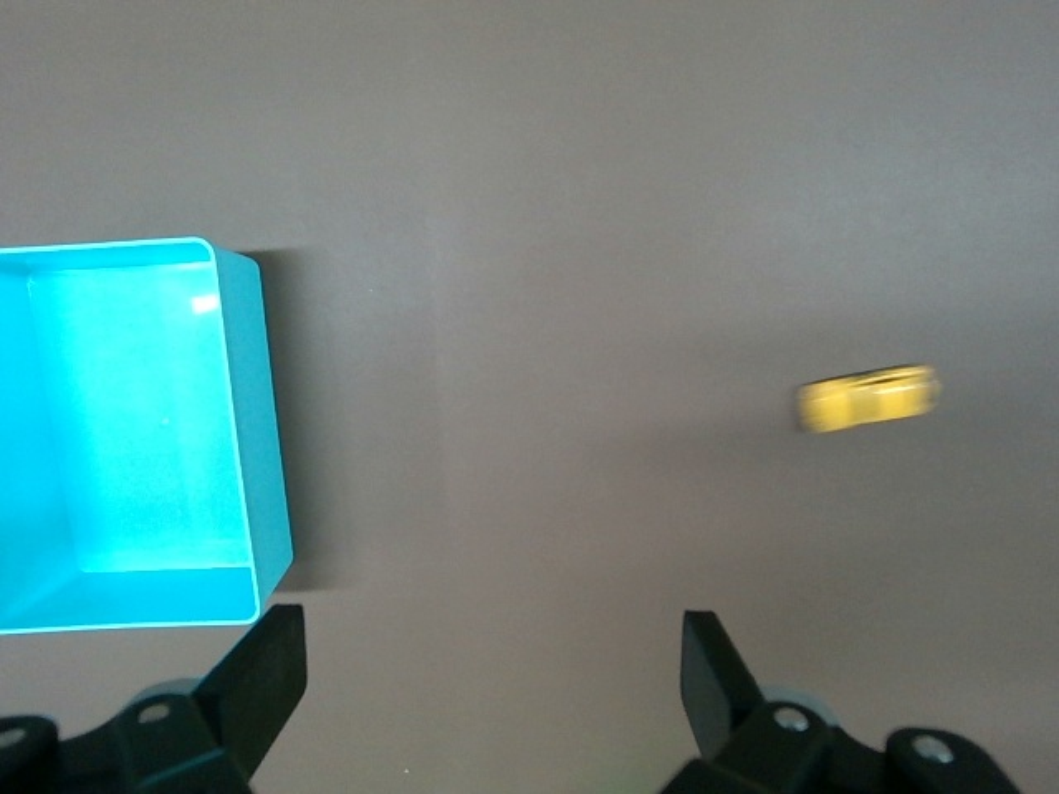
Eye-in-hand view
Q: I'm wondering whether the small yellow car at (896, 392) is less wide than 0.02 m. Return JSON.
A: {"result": false}
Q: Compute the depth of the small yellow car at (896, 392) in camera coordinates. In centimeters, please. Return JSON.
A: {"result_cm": 59.0}
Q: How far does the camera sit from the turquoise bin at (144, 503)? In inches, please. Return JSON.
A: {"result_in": 24.8}
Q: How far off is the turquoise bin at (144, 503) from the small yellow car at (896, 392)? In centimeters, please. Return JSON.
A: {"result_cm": 73.1}
